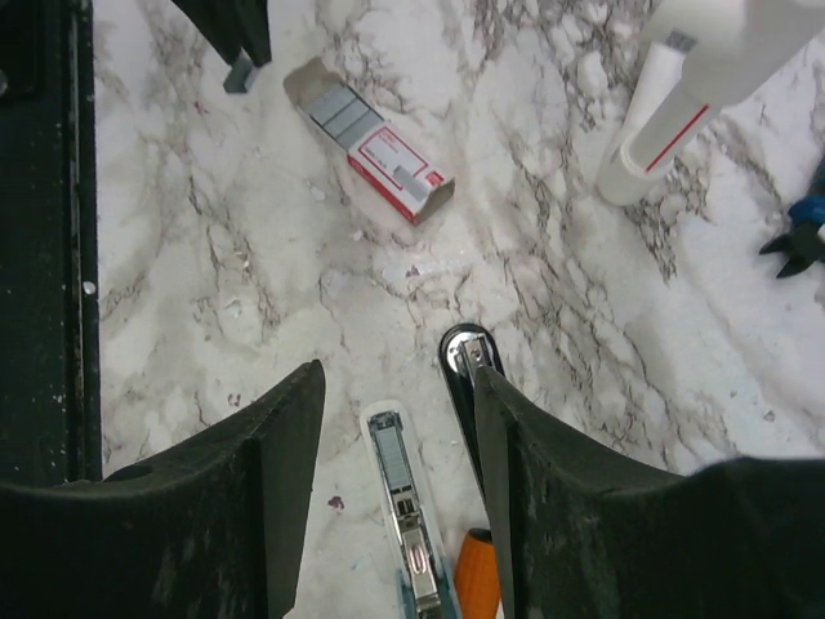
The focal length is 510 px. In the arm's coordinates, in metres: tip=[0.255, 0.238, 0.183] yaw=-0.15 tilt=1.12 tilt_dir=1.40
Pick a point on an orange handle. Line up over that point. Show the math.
Orange handle: pixel (477, 577)
Spot straight below the gripper: (402, 414)
Gap right in the image: about 0.041 m
Gap up in the image: about -0.089 m
Image right, in the arm's axes = (cos(yaw), sin(yaw)) = (cos(-0.15), sin(-0.15)) = (0.989, -0.149)
Image up, in the arm's axes = (-sin(yaw), cos(yaw)) = (0.149, 0.989)
Move = gap right * image right + gap up * image up = 0.041 * (0.989, -0.149) + (-0.089) * (0.149, 0.989) = (0.027, -0.094) m
Goal = tip + move = (0.255, 0.238) + (0.027, -0.094) = (0.282, 0.144) m
Distance to move = sqrt(0.027^2 + (-0.094)^2) = 0.098 m
Already lined up (within 0.02 m)? 0.098 >= 0.02, so no
